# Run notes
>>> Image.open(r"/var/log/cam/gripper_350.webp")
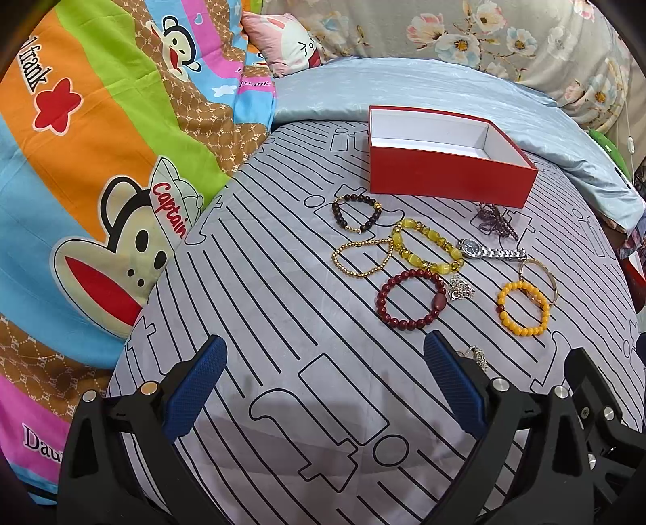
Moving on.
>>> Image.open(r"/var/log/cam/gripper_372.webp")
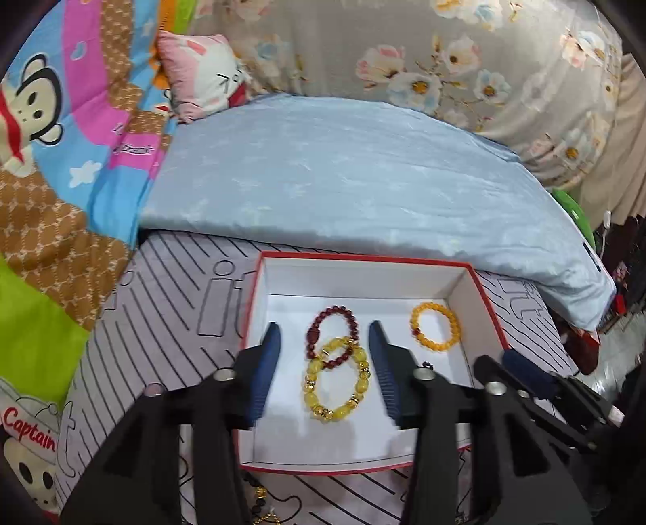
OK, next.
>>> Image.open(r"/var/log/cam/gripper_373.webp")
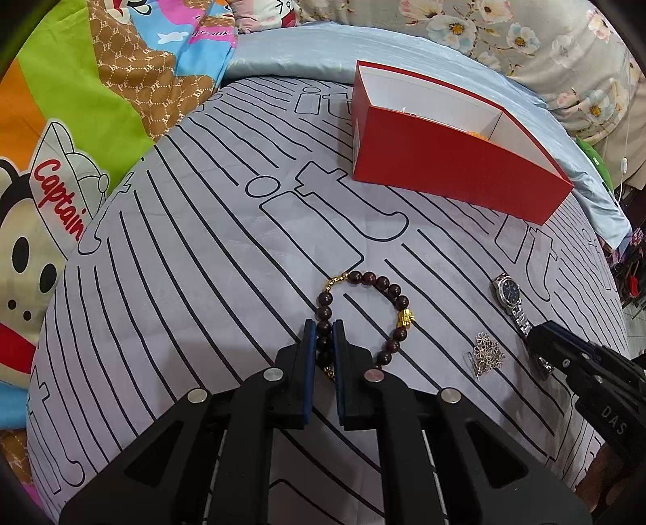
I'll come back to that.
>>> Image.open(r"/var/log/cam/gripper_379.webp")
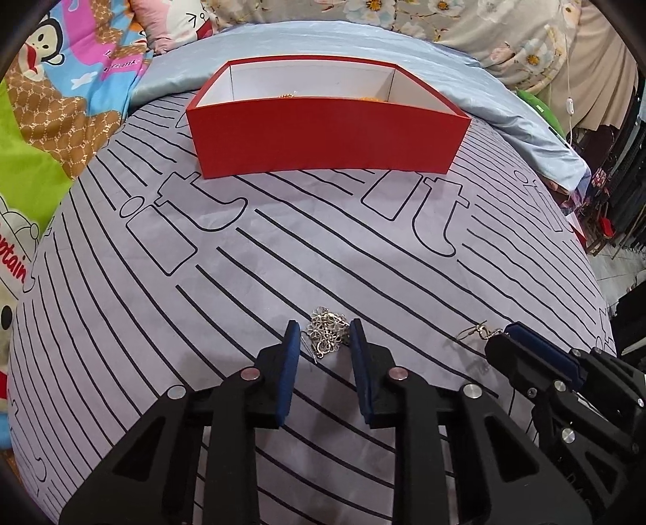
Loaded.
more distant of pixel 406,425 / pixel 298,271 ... Pixel 298,271
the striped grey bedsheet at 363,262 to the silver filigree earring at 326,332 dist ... 5.0 centimetres
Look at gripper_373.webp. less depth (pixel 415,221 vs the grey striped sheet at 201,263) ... The grey striped sheet at 201,263
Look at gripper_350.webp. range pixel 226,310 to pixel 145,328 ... 10.2 centimetres
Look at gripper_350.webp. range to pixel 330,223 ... 27.5 centimetres
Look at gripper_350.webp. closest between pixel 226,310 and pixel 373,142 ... Pixel 226,310
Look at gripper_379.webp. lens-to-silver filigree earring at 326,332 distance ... 12.8 centimetres
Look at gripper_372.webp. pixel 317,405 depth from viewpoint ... 18.9 centimetres
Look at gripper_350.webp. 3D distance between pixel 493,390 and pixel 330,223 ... 23.7 centimetres
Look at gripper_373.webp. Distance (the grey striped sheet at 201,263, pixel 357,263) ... 9.6 centimetres
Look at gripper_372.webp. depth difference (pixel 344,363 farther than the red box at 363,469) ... 11.4 centimetres
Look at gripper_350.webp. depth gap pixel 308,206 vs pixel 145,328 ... 8.9 centimetres
